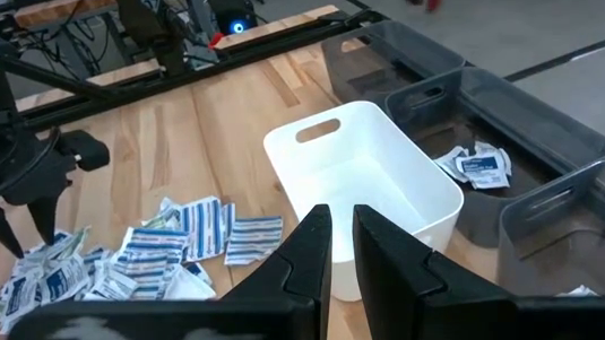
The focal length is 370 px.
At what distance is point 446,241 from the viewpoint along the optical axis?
0.316 metres

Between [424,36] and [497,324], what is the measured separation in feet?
1.796

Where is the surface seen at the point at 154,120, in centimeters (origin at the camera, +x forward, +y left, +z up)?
(64.6, 25.8, 8.7)

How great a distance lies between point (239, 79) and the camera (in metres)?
0.703

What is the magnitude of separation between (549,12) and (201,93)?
2.909 meters

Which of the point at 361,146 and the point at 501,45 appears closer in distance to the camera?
the point at 361,146

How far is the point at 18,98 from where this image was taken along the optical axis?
0.811 m

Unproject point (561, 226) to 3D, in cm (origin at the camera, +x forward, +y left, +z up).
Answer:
(34.0, -24.7, -5.4)

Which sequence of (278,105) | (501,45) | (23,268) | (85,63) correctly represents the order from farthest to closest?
1. (501,45)
2. (85,63)
3. (278,105)
4. (23,268)

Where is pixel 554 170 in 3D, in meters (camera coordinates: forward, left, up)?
(0.384, -0.273, 0.000)

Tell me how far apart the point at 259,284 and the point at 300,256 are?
0.012 metres

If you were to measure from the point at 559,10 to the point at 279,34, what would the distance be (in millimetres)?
2733

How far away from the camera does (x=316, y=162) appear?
45.9 cm

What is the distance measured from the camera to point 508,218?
0.296 meters

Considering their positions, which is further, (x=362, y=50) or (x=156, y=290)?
(x=362, y=50)

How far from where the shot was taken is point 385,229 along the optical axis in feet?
0.282

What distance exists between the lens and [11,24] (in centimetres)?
149.8

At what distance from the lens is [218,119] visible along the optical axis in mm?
613

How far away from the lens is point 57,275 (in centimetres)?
40.7

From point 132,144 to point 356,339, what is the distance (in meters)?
0.473

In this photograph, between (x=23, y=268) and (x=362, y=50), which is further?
(x=362, y=50)

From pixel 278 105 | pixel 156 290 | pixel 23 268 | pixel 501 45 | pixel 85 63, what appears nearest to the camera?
pixel 156 290

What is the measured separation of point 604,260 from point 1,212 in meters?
0.555
